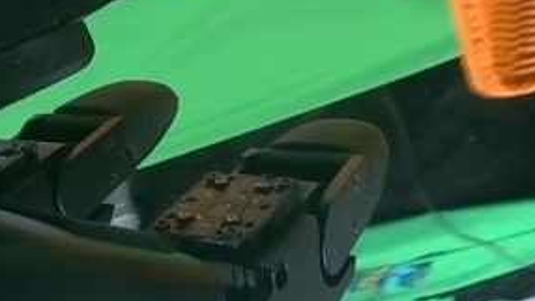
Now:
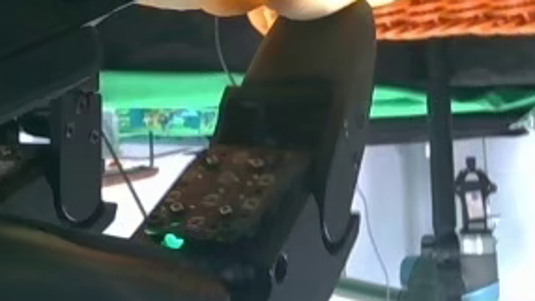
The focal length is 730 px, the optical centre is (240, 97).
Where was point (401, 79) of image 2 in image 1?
out of view
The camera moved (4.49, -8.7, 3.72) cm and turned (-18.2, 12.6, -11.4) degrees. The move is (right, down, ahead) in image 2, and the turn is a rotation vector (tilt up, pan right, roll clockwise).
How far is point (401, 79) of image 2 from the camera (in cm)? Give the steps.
Match in image 1: out of view, so can't triangulate
Estimated depth ≈ 80.1 cm
